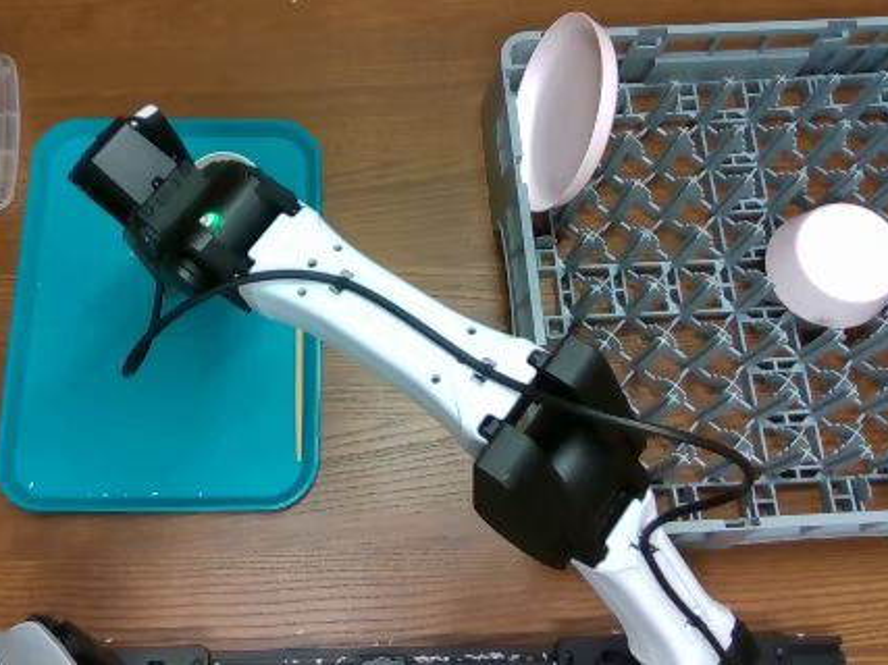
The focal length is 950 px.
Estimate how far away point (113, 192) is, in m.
0.629
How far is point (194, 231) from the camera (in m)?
0.567
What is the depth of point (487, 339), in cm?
51.5
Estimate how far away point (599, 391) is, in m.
0.502
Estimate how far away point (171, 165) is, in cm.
61.9
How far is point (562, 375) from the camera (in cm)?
49.7
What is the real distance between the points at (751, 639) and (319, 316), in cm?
41.0
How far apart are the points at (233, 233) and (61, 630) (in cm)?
35.1
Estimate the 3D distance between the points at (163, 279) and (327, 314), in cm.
24.8
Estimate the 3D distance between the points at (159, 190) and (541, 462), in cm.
29.7
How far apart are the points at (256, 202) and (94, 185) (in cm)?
12.8
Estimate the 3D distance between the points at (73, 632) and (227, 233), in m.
0.344
